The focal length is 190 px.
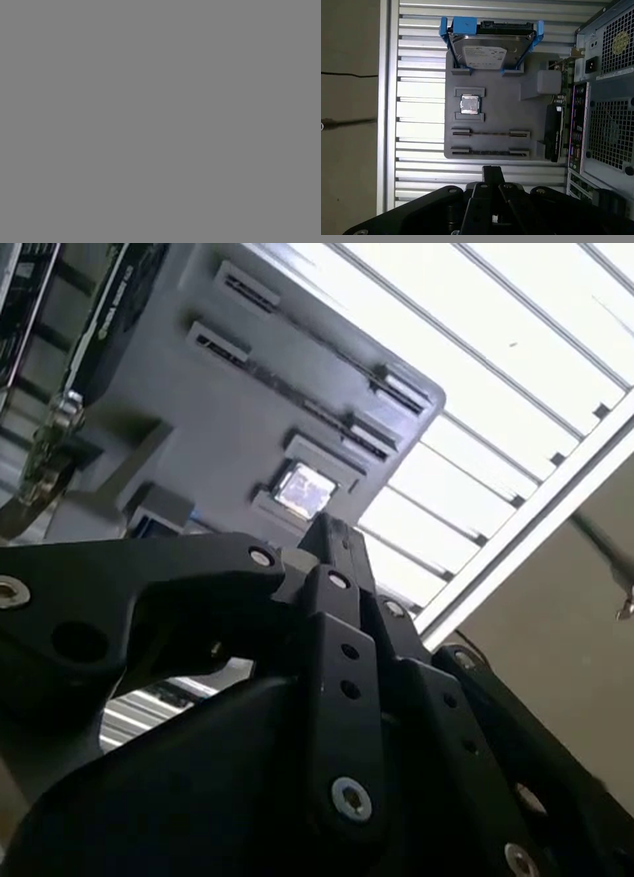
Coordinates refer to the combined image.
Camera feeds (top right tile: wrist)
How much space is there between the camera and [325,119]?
1166mm

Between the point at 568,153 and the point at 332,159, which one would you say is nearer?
the point at 568,153

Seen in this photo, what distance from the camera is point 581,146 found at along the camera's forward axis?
12.94 inches

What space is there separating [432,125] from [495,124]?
122 mm

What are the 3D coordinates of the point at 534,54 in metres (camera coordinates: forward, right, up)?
(0.371, 0.109, 0.120)

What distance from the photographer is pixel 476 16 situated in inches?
14.61

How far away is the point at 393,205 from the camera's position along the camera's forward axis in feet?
1.258

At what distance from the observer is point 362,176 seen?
3.923 feet

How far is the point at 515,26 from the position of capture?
0.218 metres

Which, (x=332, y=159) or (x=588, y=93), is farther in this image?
(x=332, y=159)

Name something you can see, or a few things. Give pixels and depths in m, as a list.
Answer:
- upright card (555, 132): 0.302 m
- small square chip (469, 105): 0.358 m
- grey holder (539, 150): 0.355 m
- blue bracket (465, 25): 0.215 m
- ram (489, 153): 0.367 m

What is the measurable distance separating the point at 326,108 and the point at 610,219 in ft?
4.839

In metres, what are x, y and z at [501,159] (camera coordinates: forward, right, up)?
(0.373, 0.045, -0.081)

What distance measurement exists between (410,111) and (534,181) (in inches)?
11.01

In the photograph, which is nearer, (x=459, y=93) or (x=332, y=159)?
(x=459, y=93)

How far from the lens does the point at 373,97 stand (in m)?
1.175

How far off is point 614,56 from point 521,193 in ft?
0.939

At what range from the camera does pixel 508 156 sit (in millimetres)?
365
